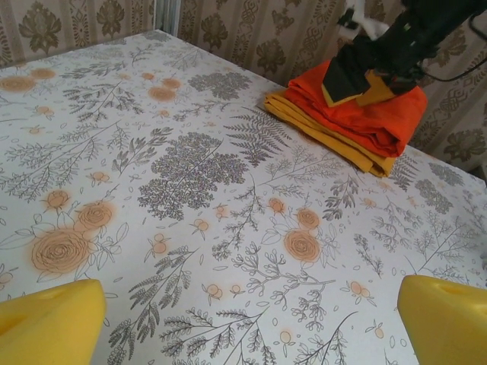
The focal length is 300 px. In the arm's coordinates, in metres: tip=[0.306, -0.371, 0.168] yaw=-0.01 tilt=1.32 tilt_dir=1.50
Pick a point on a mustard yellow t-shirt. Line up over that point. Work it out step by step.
Mustard yellow t-shirt: at (335, 141)
Where the gripper would land: below the picture
Gap right in the picture ≈ 0.165 m
Gap up in the picture ≈ 0.332 m
Picture right, in the arm's axes = (cos(yaw), sin(yaw)) = (cos(-0.01), sin(-0.01)) = (1.000, -0.010)
Picture up, in the arm's axes = (-sin(yaw), cos(yaw)) = (0.010, 1.000)
Move = gap right × picture right + gap up × picture up = 0.165 × (1.000, -0.010) + 0.332 × (0.010, 1.000) = (0.168, 0.330) m
Target = tip + move = (0.306, -0.371) + (0.168, 0.330) = (0.474, -0.041) m
Length of the move = √(0.168² + 0.330²) = 0.370 m
Lined up to begin with (within 0.02 m)? 0.370 ≥ 0.02, so no
